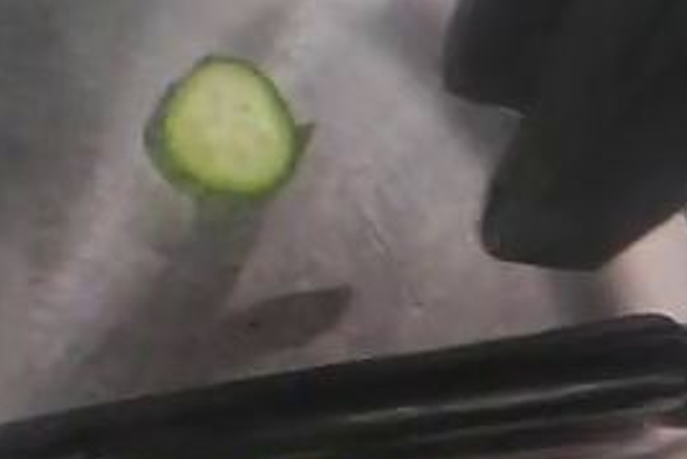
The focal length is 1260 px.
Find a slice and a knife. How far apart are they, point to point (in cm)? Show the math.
Slice: pixel (219, 137), depth ~ 22.1 cm
Knife: pixel (567, 388), depth ~ 22.6 cm
Gap across the image ~ 7.6 cm
Depth gap = 22.6 - 22.1 = 0.5 cm
Straight-line distance = sqrt(gap across the image**2 + depth gap**2) = sqrt(7.6**2 + 0.5**2) = 7.6 cm
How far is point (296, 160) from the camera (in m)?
0.227
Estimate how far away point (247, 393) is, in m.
0.209
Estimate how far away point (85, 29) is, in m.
0.222
